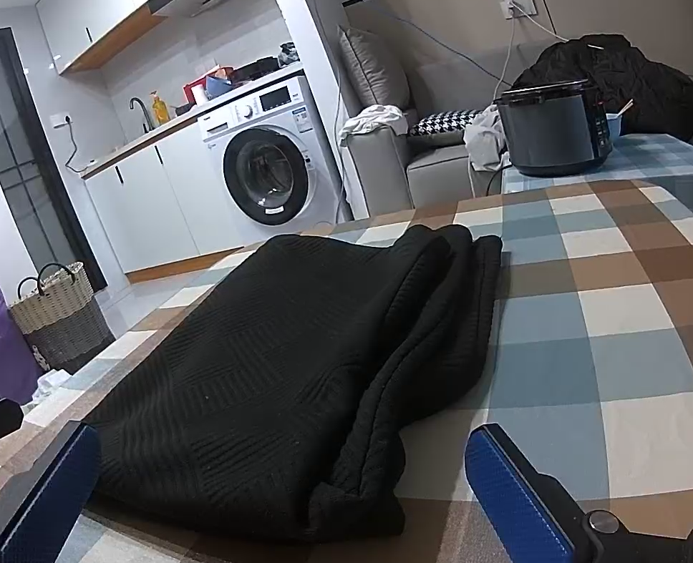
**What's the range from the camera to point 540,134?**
Around 37.9 inches.

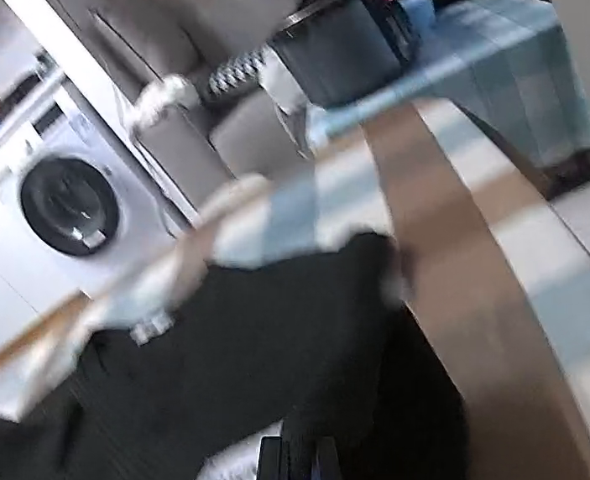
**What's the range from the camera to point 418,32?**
Around 47.4 inches.

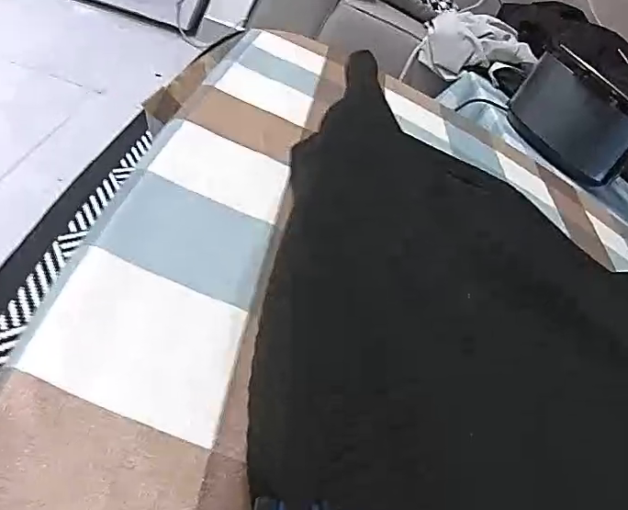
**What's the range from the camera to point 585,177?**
Around 42.4 inches.

